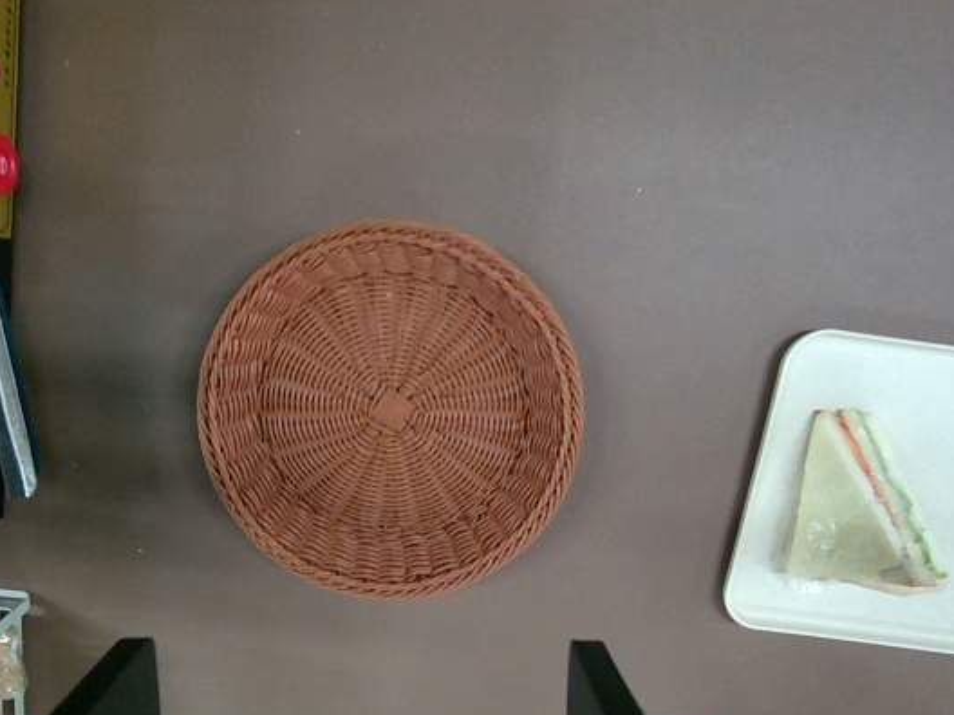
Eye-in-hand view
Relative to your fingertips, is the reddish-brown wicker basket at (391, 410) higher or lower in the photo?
higher
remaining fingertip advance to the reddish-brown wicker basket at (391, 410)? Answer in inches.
16.3 in
